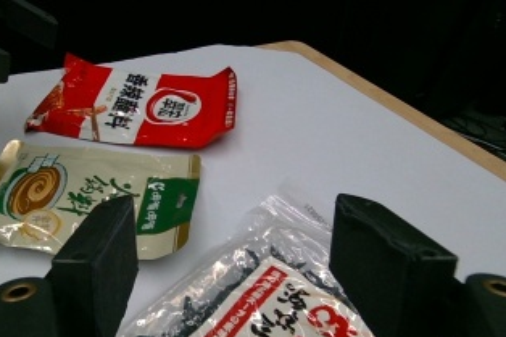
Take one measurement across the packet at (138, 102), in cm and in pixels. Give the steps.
Actual span ≈ 20.4 cm
Endpoints: (48, 95), (235, 111)
Apparent span = √((235 − 48)² + (111 − 95)²) = 188 px
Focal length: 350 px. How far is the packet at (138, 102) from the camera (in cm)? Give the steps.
Depth = focal length × actual span / apparent span = 350 × 20.4 / 188 = 38.0 cm
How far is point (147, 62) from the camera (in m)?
0.494
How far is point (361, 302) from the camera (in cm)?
8.3
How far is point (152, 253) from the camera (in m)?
0.247
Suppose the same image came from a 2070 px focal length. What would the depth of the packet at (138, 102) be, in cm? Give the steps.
Depth = focal length × actual span / apparent span = 2070 × 20.4 / 188 = 224.6 cm
